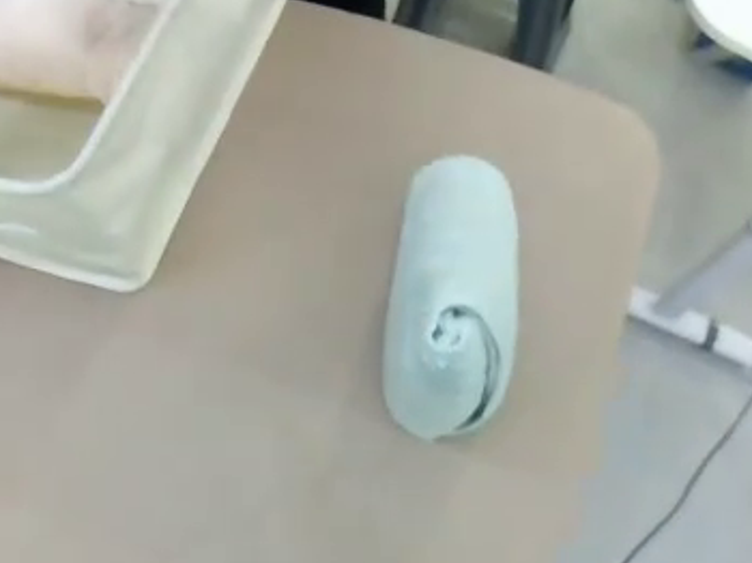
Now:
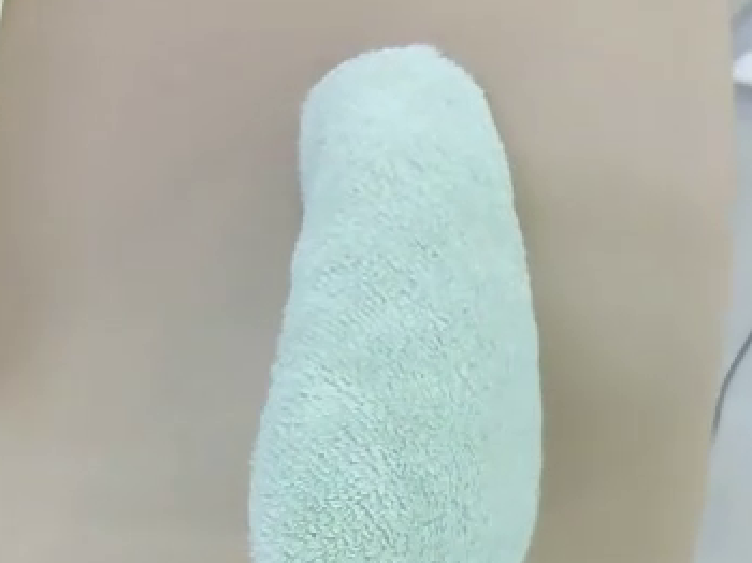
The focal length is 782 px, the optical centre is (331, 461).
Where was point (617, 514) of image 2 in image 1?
[537, 442]
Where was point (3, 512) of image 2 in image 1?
[150, 348]
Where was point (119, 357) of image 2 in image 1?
[267, 276]
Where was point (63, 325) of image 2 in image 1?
[237, 249]
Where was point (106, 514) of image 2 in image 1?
[224, 365]
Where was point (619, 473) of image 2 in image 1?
[542, 418]
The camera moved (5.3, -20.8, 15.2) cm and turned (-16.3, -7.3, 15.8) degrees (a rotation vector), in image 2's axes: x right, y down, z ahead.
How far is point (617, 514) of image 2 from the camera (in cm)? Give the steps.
Match in image 1: (537, 442)
Lens distortion: too large to triangulate
Depth by eye: about 28.9 cm
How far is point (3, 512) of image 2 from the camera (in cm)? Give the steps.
Match in image 1: (150, 348)
Lens distortion: too large to triangulate
Depth by eye: about 32.5 cm
